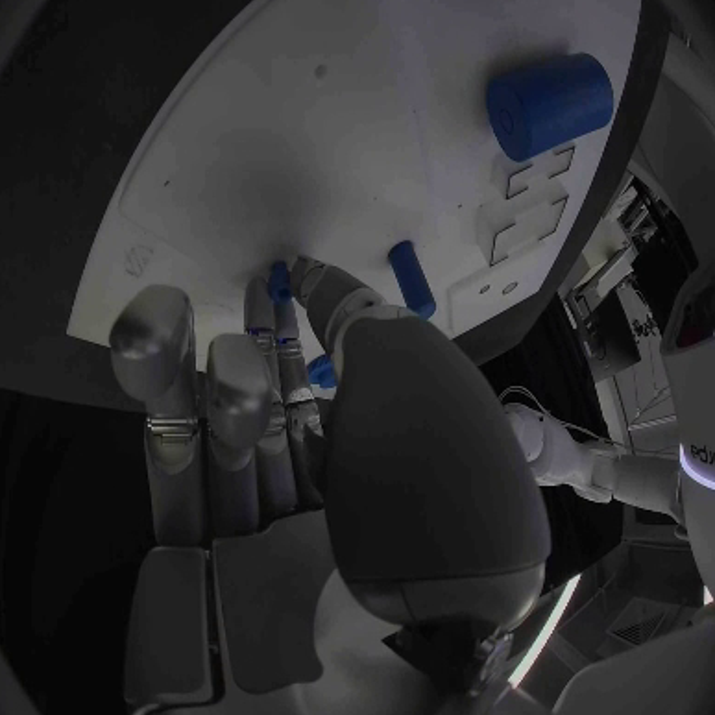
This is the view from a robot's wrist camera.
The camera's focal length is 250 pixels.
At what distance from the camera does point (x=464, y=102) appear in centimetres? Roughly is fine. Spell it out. Nine centimetres.
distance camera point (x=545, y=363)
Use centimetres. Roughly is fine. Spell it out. One hundred thirteen centimetres.
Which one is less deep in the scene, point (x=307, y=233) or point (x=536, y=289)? Point (x=307, y=233).
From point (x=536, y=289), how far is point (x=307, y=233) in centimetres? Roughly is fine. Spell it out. Thirty-seven centimetres.
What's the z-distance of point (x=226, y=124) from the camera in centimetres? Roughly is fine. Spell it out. Six centimetres.
